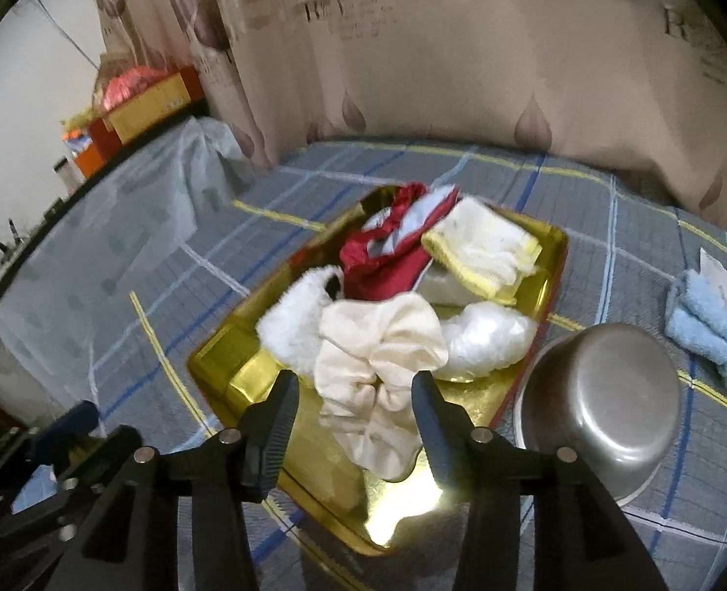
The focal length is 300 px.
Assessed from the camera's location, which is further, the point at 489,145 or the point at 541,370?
the point at 489,145

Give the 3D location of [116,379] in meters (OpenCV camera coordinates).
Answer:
(-0.276, 0.093, 0.243)

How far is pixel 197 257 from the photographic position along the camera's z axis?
36.5 centimetres

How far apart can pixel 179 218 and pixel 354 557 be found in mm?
865

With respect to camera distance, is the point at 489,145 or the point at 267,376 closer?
the point at 267,376

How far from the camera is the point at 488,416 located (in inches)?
6.19

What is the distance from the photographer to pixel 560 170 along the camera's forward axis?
29.5 centimetres

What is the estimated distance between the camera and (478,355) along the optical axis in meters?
0.156

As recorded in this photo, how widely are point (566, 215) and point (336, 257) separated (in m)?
0.241

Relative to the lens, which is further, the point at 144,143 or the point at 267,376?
the point at 144,143

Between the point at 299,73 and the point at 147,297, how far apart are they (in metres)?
0.472

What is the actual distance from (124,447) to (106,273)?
2.602ft

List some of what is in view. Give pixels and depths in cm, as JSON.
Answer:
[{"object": "cream cloth", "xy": [381, 360], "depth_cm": 14.7}, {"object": "tin", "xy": [220, 365], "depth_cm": 20.2}]

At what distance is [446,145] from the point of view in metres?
0.404

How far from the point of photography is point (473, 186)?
322mm

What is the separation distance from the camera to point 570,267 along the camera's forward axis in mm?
216

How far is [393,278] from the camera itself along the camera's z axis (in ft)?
0.654

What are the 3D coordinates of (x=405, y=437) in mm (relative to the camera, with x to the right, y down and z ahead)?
(21, 70, 136)
